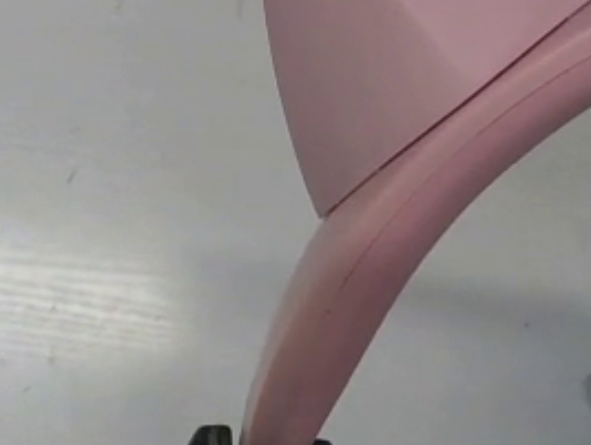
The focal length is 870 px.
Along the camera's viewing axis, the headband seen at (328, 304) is 10.9 centimeters out.
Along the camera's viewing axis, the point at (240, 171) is 48.4 centimeters out.
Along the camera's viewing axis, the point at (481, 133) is 10.4 centimeters out.
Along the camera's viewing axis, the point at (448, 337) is 48.9 centimeters out.
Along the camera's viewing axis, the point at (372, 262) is 10.8 centimeters out.
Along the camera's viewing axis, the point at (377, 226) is 10.7 centimeters out.
